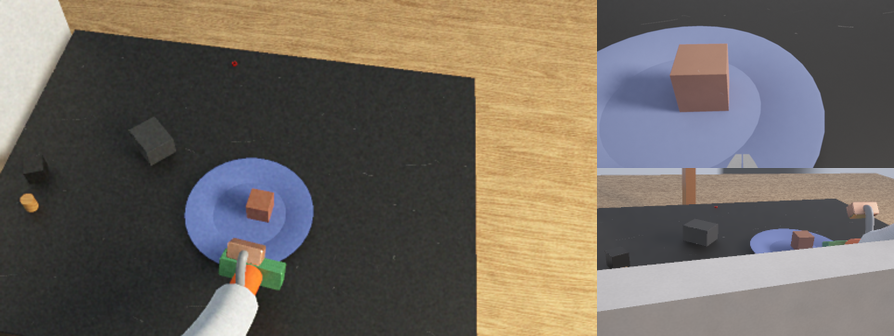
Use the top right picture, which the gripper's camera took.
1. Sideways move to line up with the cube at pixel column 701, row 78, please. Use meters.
0.030 m to the left.
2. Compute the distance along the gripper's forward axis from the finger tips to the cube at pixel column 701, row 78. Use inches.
Estimated 2.4 in.
